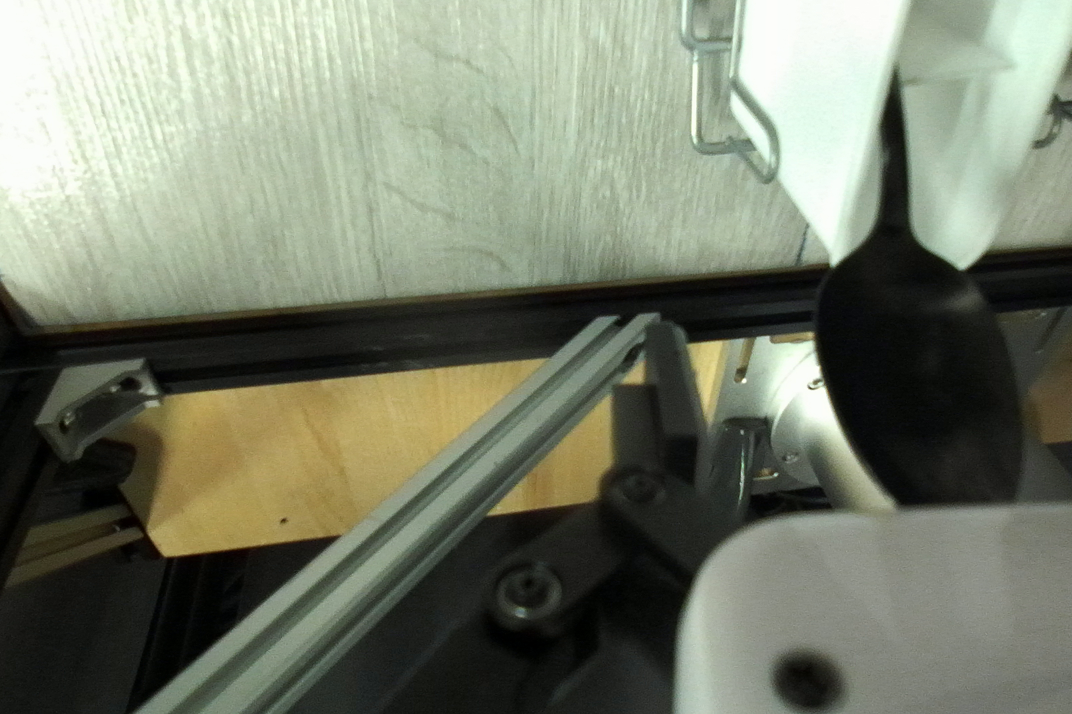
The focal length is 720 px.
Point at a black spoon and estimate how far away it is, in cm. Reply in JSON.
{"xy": [910, 345], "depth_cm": 14.2}
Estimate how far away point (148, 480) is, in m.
0.337
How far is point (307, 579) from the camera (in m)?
0.204
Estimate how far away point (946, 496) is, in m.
0.125
